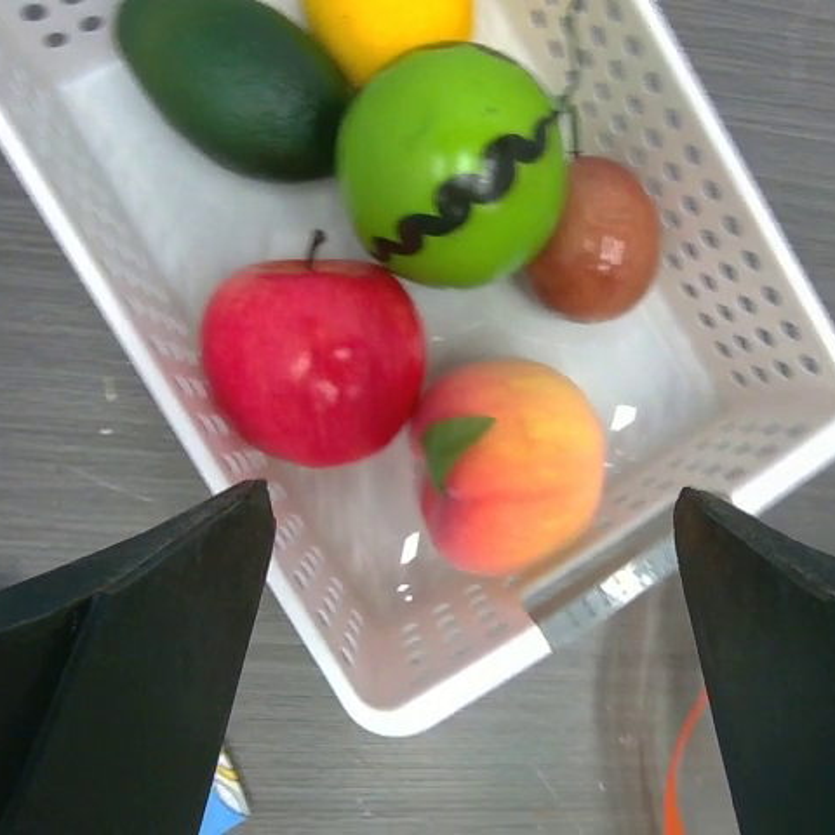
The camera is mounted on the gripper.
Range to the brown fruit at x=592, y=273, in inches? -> About 10.4 in
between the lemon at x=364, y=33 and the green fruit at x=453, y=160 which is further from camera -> The lemon
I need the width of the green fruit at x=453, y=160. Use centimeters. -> About 8.0 cm
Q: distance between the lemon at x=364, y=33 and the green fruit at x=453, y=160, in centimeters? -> About 7.6 cm
